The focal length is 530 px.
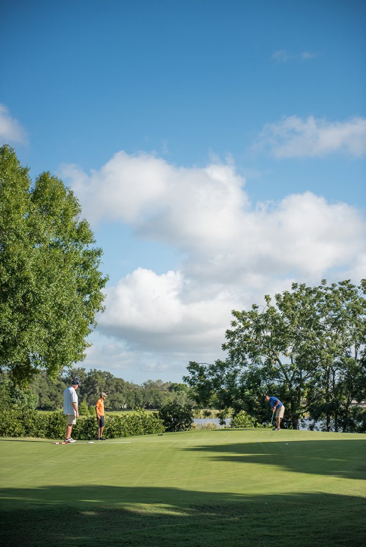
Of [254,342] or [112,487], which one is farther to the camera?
[254,342]

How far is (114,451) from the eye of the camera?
14820mm

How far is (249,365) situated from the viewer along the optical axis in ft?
138

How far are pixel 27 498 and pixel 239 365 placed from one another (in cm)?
3601

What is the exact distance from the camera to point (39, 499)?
7020mm

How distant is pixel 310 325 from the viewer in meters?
42.4

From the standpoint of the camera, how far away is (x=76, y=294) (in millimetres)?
34281

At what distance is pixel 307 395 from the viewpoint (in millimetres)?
41812

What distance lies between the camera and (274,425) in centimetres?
3142

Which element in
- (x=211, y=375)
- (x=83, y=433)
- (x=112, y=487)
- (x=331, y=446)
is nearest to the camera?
(x=112, y=487)

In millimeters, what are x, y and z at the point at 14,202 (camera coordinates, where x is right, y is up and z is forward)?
(-10188, 4325, 32156)

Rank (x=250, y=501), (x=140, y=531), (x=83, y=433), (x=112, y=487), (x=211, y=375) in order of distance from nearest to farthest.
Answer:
(x=140, y=531) → (x=250, y=501) → (x=112, y=487) → (x=83, y=433) → (x=211, y=375)

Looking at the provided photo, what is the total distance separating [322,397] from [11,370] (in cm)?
2325

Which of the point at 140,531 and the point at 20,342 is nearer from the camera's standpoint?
the point at 140,531

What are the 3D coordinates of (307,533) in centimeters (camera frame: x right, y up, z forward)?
(119, -249, 507)

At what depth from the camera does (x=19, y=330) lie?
28234 mm

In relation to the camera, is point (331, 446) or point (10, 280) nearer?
point (331, 446)

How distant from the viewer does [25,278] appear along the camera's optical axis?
94.2ft

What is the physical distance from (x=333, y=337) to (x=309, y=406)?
5769 mm

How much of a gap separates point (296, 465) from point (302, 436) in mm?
11161

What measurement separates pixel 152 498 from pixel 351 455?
7.63 meters

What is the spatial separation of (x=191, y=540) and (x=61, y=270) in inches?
1091

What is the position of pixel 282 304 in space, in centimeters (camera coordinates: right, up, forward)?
(807, -255, 4319)
